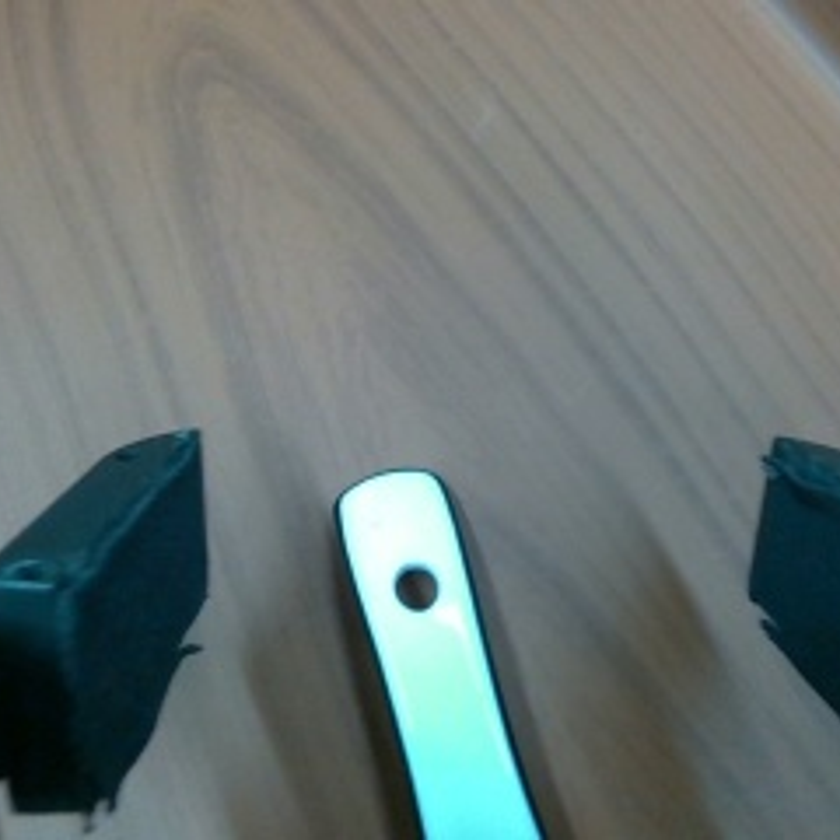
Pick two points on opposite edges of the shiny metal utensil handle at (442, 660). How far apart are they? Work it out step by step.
Actual size ≈ 1.5 cm
Endpoints: (378, 678), (487, 648)
Size in the image = √((487 − 378)² + (678 − 648)²) = 113 px
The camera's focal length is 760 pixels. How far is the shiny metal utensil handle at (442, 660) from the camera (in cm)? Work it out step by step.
Distance = focal length × actual size / size in the image = 760 × 1.5 / 113 = 10.1 cm
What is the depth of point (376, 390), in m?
0.127
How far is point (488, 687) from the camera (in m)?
0.101
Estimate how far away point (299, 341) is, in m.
0.131
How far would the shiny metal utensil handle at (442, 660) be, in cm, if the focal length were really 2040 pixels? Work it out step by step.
Distance = focal length × actual size / size in the image = 2040 × 1.5 / 113 = 27.1 cm
